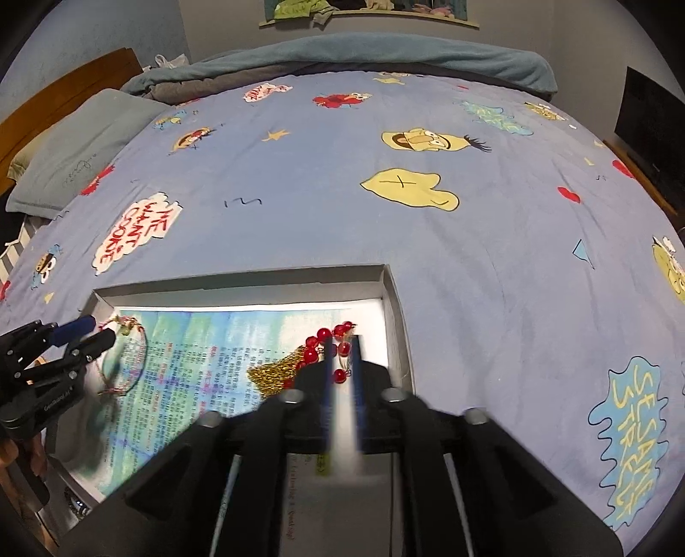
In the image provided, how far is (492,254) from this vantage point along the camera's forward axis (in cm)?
19.1

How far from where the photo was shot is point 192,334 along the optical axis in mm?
179

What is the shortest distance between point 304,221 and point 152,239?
198mm

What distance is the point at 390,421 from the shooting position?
72 millimetres

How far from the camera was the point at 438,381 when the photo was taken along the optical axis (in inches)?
5.51

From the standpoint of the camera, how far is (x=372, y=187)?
259 millimetres

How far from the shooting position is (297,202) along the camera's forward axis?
25.9 cm

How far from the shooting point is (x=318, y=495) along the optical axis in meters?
0.107

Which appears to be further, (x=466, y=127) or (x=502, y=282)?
(x=466, y=127)

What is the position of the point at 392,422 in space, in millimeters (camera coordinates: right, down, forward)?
(16, 43, 71)

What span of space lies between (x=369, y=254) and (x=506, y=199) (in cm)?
17.3

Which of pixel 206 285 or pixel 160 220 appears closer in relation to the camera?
pixel 206 285

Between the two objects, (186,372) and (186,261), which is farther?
(186,261)

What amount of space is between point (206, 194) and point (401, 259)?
0.860 feet

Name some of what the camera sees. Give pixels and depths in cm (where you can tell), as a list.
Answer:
- gold tassel (277, 375): 15.5 cm
- grey pillow (81, 146)
- shallow grey tray (390, 293): 14.5 cm

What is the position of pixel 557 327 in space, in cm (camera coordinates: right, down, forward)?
(16.2, 3.4, 14.4)

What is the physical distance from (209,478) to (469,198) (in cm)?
28.5

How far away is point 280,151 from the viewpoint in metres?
0.345
